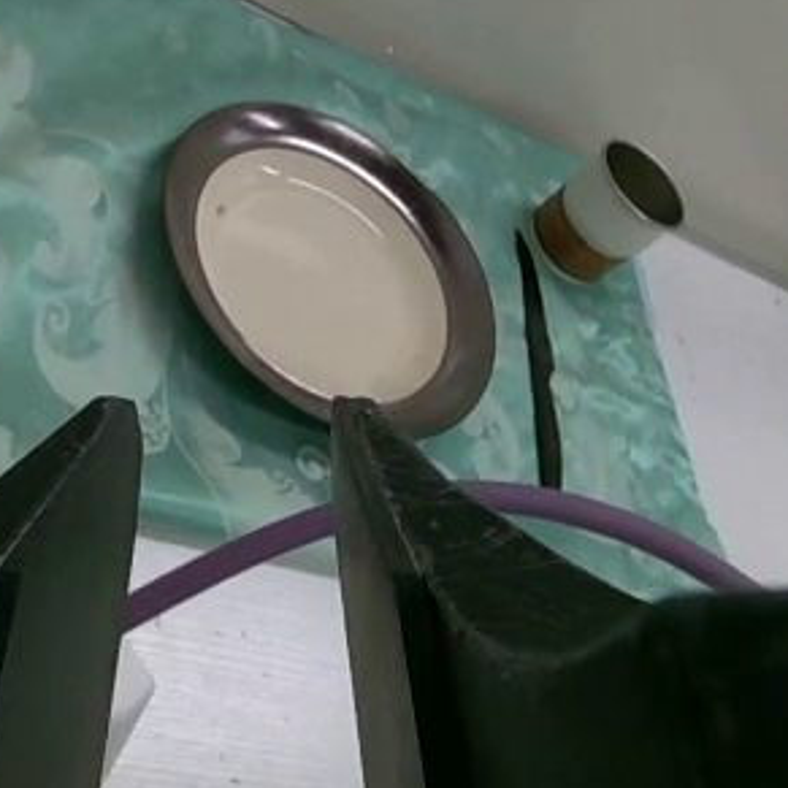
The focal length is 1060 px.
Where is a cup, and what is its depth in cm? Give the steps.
Location: (621, 201)
Endpoints: (553, 264), (662, 167)
Apparent size = sqrt((662 - 553)**2 + (264 - 167)**2) = 146 px
True size ~ 10.3 cm
Depth = focal length * true size / apparent size = 1060 * 10.3 / 146 = 74.8 cm
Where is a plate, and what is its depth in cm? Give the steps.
Location: (331, 272)
Endpoints: (189, 129), (471, 411)
Apparent size = sqrt((471 - 189)**2 + (411 - 129)**2) = 399 px
True size ~ 22.2 cm
Depth = focal length * true size / apparent size = 1060 * 22.2 / 399 = 59.0 cm
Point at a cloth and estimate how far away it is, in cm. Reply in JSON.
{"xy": [6, 291], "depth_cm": 50.1}
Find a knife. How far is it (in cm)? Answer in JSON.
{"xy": [548, 445], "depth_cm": 65.0}
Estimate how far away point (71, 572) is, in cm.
10.4
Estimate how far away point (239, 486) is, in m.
0.510
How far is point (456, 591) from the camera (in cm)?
7.8
